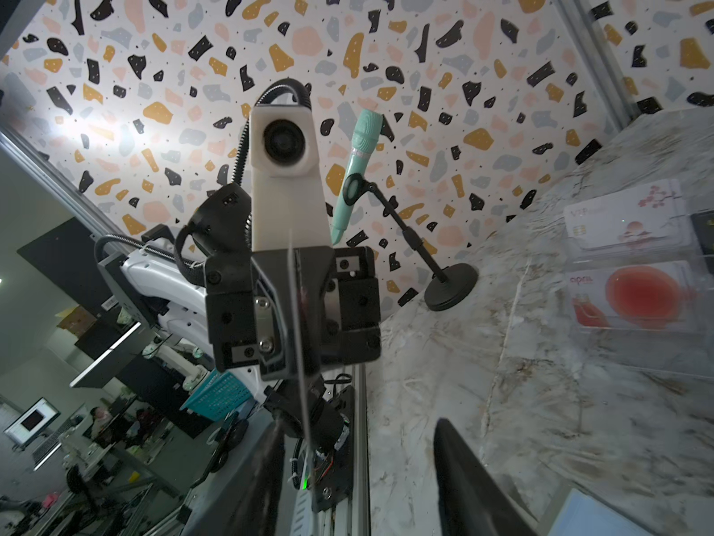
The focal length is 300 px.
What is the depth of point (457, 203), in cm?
69.8
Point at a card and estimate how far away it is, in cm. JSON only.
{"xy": [640, 296], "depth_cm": 26.9}
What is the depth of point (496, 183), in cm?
68.1
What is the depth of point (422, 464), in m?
0.364
